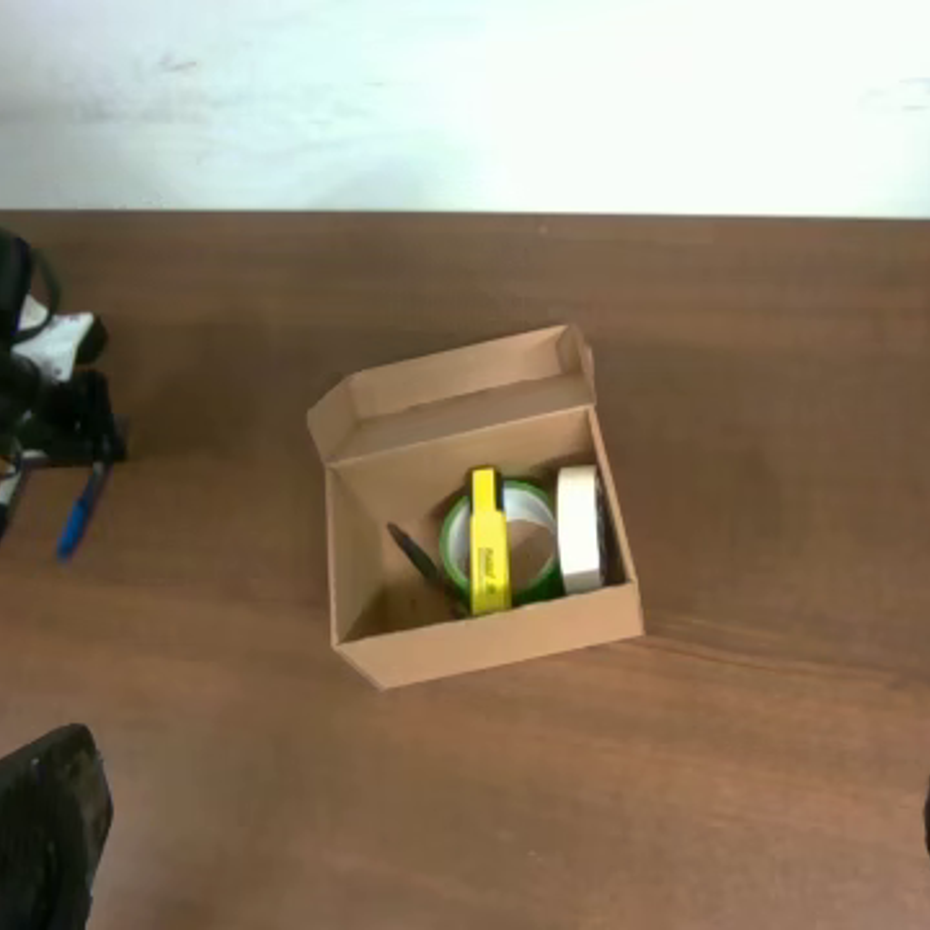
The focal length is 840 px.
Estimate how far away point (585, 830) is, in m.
0.53
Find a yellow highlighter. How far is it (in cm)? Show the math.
Position in the image: (489, 538)
Opposite edges: (490, 468), (490, 610)
Apparent size = 610 - 468 = 142 px
Physical size ≈ 10.0 cm
Distance = focal length × physical size / apparent size = 840 × 10.0 / 142 = 59.2 cm
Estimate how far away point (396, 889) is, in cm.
53.5
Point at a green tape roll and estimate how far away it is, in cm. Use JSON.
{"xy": [530, 507], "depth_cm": 59.7}
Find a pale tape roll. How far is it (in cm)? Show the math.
Position in the image: (574, 481)
Opposite edges: (575, 469), (582, 590)
Apparent size = √((582 - 575)² + (590 - 469)²) = 121 px
Physical size ≈ 8.1 cm
Distance = focal length × physical size / apparent size = 840 × 8.1 / 121 = 56.2 cm
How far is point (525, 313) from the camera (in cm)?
75.8
